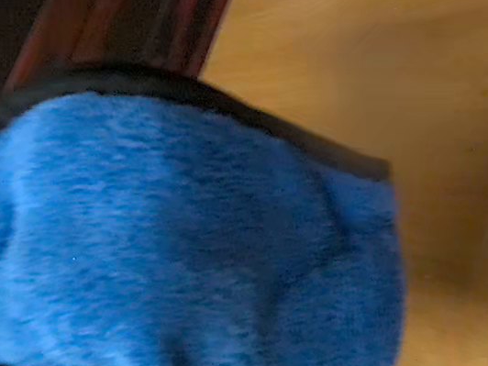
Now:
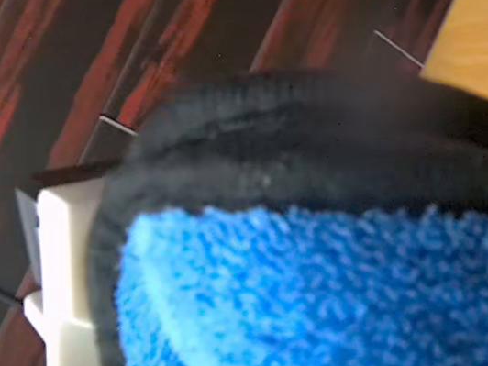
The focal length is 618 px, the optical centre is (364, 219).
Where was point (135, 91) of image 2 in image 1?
out of view
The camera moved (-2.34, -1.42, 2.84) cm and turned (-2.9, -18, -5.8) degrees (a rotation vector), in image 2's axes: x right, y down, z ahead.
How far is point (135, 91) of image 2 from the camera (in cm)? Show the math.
Match in image 1: out of view, so can't triangulate
Estimated depth: about 61.2 cm
